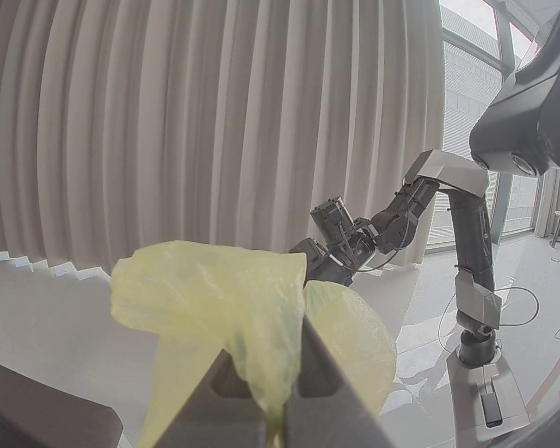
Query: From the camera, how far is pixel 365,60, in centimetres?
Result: 124.4 centimetres.
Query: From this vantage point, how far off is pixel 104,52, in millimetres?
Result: 901 millimetres.
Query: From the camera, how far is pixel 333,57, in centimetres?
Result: 119.1 centimetres.
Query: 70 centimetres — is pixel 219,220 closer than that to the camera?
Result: Nope.
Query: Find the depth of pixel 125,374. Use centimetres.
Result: 76.4 centimetres.
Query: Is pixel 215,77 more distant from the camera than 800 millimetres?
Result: Yep.
